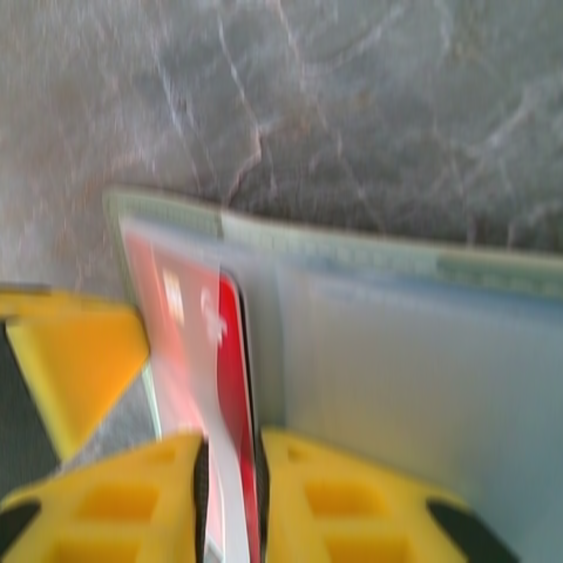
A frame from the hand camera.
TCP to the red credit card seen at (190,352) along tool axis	24 millimetres
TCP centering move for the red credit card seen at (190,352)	10 millimetres to the left and 7 millimetres up
